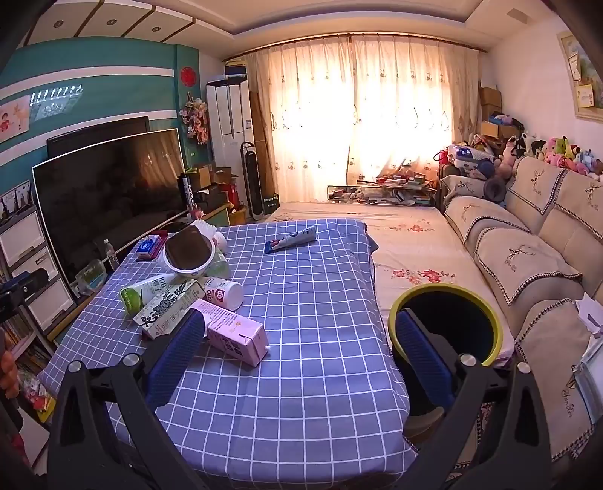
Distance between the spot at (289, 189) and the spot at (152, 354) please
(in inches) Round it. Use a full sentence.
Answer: In the real scene, the spot at (289, 189) and the spot at (152, 354) are separated by 123 inches, point to point.
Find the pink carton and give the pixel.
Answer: (235, 335)
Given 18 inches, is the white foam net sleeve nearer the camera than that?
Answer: This photo doesn't show any white foam net sleeve.
